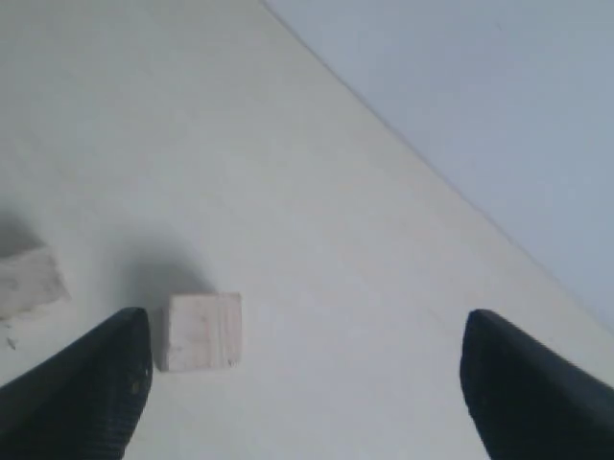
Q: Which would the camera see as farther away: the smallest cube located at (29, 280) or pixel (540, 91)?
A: Pixel (540, 91)
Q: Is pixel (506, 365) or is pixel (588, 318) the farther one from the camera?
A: Pixel (588, 318)
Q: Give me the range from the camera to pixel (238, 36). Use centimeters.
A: 47.8 centimetres
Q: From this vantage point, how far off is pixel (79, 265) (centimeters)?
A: 35.4 centimetres
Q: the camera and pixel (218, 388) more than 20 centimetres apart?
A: Yep
